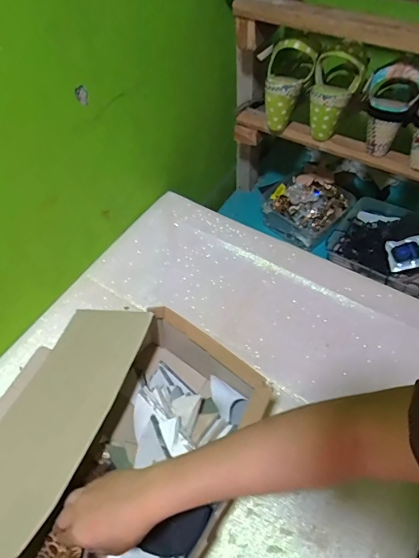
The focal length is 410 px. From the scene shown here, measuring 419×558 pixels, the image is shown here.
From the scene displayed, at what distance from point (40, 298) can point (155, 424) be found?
0.949 ft

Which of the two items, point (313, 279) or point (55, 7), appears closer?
point (55, 7)

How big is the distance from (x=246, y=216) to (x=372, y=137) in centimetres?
37.7

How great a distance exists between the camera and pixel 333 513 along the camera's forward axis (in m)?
0.491

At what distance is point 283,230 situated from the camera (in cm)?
88.6

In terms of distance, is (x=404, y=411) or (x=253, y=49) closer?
(x=404, y=411)

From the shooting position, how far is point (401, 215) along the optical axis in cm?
84.9

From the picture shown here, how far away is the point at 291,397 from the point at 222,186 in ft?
1.828

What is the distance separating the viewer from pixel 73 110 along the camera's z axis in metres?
0.552

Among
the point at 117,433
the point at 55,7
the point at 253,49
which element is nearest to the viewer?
the point at 55,7

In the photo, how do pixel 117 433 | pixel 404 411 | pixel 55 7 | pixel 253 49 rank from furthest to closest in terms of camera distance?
pixel 253 49 → pixel 117 433 → pixel 55 7 → pixel 404 411

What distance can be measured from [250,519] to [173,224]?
48.4cm

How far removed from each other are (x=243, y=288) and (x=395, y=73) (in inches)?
15.48

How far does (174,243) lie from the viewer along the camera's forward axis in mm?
740

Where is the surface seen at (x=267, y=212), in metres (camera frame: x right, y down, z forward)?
(0.125, -0.145, 0.889)

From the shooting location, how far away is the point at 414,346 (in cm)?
60.3

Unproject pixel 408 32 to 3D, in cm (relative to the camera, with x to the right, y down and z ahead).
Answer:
(26.7, -33.1, 54.8)

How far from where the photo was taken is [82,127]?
0.579 m

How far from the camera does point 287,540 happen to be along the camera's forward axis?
477 millimetres

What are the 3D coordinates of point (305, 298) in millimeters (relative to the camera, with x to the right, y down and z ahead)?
(155, 32, 659)

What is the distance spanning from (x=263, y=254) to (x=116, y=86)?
1.146 ft

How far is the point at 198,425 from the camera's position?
52.2cm
